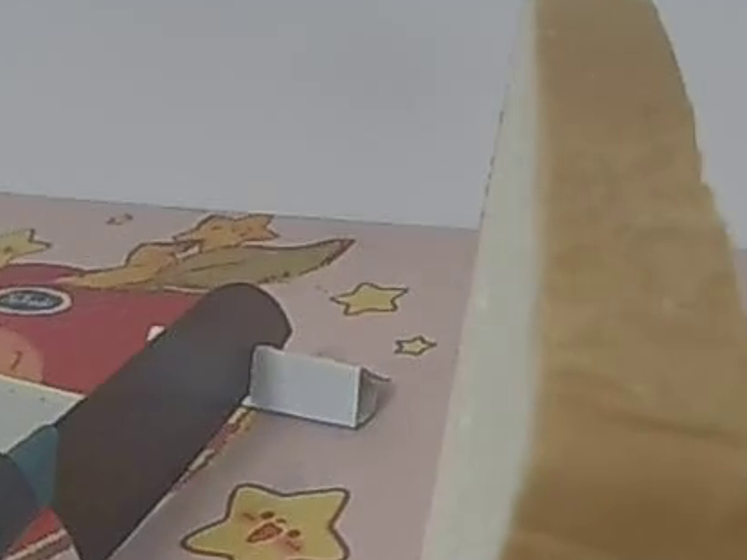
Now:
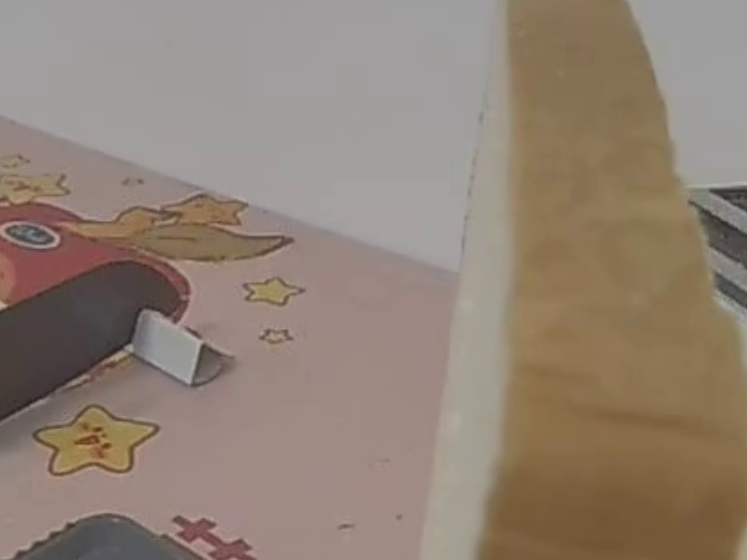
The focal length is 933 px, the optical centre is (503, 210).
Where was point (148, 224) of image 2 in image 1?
[169, 259]
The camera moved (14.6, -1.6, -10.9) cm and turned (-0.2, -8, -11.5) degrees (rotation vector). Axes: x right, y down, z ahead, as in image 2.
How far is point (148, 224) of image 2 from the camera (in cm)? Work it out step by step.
Same point in image 1: (169, 259)
Lens distortion: too large to triangulate
Depth by eye ≈ 70.7 cm
